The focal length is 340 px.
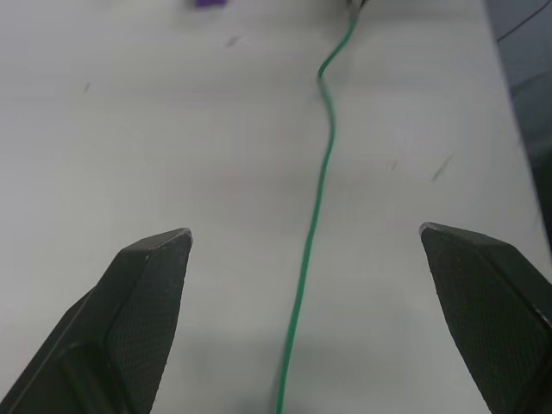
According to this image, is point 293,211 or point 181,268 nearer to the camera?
point 181,268

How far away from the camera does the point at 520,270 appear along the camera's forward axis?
67 mm

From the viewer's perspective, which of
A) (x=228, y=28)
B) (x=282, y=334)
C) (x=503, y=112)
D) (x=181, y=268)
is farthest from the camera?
(x=228, y=28)

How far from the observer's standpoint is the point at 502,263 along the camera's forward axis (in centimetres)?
6.9

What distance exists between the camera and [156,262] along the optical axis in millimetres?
75

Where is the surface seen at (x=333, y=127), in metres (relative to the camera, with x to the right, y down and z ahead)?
(0.031, -0.043, 0.186)

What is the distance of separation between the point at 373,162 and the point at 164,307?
0.132 m

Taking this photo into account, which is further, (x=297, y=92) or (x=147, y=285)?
(x=297, y=92)

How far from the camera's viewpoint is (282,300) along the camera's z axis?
14.7 cm

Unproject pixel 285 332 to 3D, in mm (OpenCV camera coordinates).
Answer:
(4, 53, 141)

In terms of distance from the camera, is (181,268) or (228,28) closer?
(181,268)

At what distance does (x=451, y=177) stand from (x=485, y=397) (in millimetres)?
120

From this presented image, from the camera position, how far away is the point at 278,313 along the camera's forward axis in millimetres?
145

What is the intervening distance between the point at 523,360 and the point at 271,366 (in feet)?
0.314

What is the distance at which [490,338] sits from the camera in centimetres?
6.9

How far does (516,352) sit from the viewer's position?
0.062 meters

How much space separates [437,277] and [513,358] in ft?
0.100

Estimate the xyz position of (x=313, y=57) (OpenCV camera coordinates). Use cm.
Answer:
(2.3, -9.1, 20.8)

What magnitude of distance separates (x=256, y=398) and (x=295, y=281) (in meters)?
0.049

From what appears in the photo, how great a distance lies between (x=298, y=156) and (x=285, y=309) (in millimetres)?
78

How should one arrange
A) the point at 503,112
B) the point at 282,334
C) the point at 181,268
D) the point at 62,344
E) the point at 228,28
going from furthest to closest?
the point at 228,28 > the point at 503,112 > the point at 282,334 > the point at 181,268 > the point at 62,344

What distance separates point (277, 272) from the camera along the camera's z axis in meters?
0.154

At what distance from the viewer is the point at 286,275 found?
0.153m
